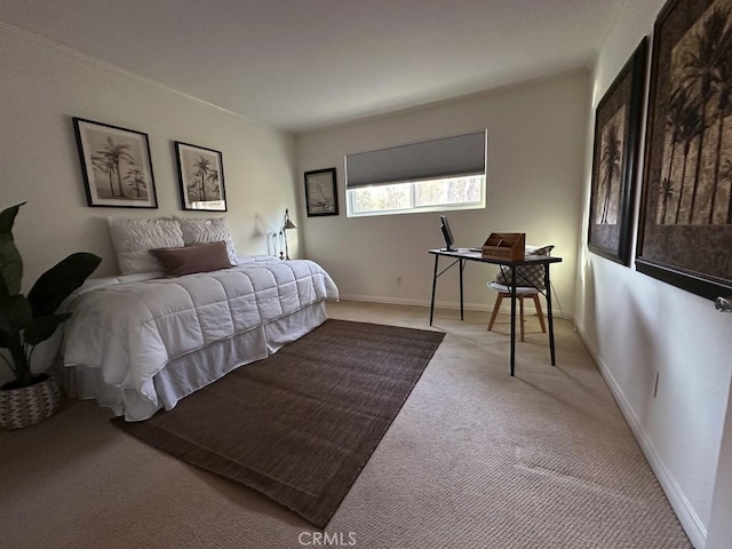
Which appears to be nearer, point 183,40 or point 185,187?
point 183,40

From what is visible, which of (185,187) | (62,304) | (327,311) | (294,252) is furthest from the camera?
(294,252)

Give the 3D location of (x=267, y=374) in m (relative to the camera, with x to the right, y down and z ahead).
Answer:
(-0.72, 0.73, 2.17)

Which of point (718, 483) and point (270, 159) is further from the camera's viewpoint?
point (270, 159)

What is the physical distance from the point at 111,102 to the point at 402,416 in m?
3.26

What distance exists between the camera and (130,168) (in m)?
2.56

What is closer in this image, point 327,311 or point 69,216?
point 69,216

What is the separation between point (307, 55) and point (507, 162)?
86.3 inches

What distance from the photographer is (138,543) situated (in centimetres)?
102

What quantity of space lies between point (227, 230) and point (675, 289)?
338 centimetres

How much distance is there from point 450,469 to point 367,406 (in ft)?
1.94

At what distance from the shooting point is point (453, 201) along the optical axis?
3.52 m

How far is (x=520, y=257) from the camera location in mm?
1990

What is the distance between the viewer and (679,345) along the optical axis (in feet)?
3.65

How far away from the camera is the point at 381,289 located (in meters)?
4.07

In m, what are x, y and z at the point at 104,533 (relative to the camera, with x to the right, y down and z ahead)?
(-0.94, 0.93, 1.06)

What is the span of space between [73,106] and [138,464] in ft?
8.38

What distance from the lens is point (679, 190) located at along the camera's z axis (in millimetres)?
1086

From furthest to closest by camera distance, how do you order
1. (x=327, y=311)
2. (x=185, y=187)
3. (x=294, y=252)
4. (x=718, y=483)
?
(x=294, y=252), (x=327, y=311), (x=185, y=187), (x=718, y=483)

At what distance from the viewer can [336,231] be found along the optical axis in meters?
4.26

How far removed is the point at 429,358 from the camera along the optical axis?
234 cm

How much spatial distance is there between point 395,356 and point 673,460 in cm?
159

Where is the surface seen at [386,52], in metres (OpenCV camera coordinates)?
(0.16, -1.75, 2.33)
